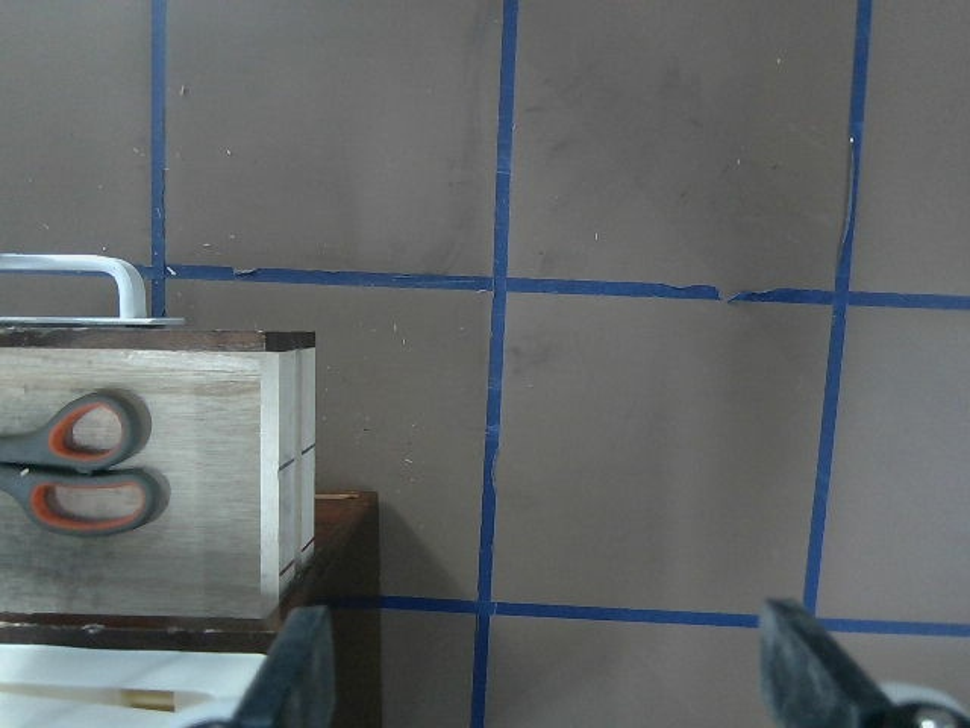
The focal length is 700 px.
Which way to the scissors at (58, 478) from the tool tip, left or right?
Left
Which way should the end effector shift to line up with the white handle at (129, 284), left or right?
Left
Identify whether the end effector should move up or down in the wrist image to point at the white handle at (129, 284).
Up
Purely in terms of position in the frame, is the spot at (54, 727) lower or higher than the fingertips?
Lower
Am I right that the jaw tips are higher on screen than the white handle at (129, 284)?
No
